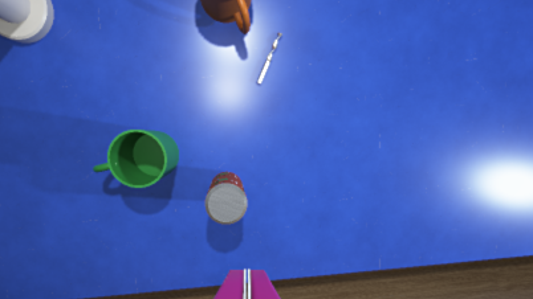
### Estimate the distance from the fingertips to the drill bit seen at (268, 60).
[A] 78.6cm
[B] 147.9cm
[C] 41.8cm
C

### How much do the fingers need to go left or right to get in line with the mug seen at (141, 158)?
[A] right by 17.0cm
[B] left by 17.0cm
B

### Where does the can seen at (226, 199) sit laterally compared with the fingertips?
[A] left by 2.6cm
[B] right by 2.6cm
A

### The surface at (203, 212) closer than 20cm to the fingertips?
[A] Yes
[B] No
B

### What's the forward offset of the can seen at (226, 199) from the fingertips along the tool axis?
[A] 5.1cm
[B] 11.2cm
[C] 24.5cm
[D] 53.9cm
C

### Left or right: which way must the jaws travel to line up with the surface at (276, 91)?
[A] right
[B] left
A

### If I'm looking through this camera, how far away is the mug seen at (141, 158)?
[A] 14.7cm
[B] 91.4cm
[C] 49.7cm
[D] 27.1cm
C

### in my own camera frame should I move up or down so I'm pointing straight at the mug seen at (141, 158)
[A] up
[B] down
A

